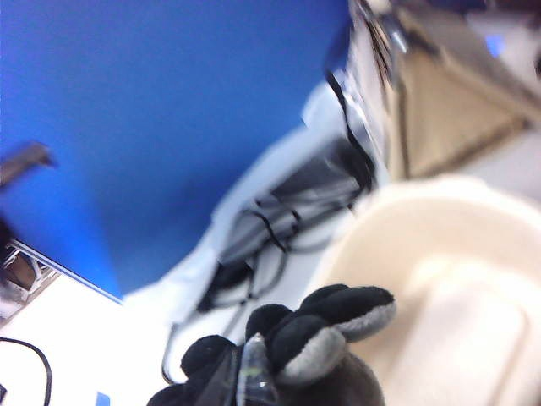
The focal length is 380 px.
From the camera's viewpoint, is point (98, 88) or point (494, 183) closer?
point (494, 183)

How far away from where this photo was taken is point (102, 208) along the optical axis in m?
0.443

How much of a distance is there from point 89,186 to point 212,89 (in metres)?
0.173

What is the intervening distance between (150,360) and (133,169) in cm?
21.0

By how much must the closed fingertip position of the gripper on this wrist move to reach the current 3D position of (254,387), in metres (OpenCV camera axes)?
(0.004, 0.002, -0.014)

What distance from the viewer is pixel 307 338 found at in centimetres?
8.9

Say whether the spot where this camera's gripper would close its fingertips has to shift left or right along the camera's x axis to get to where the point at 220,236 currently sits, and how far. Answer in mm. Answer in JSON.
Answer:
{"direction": "left", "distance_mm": 45}

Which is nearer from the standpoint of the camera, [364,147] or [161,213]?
[364,147]

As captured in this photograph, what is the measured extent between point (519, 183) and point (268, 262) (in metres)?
0.225

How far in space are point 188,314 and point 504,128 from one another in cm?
31.7

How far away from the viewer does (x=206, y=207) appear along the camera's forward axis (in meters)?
0.480

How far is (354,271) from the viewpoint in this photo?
8.26 inches

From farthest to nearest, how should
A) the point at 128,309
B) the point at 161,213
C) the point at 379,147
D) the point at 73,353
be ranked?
the point at 73,353 > the point at 161,213 > the point at 128,309 > the point at 379,147

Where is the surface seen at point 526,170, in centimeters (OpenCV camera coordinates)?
(17.8, -2.2, 27.4)

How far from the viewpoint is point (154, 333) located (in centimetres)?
44.5

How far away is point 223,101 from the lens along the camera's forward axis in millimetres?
425

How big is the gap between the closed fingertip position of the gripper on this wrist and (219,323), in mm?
298

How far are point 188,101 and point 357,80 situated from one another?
0.178 m

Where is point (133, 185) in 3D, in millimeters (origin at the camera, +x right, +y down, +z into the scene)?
(-162, -18, 441)

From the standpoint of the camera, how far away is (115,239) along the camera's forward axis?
0.466 metres

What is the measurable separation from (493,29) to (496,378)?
1.036ft

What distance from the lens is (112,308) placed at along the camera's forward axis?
557mm

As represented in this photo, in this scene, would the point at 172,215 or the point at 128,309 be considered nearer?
the point at 128,309

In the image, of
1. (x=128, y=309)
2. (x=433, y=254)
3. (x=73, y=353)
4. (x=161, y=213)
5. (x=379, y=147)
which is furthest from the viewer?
(x=73, y=353)

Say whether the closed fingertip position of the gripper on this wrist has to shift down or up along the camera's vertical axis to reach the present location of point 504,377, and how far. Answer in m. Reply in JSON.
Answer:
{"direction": "down", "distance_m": 0.035}

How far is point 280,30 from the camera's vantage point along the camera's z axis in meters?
0.403

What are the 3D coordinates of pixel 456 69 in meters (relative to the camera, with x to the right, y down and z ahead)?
(0.111, -0.081, 0.237)
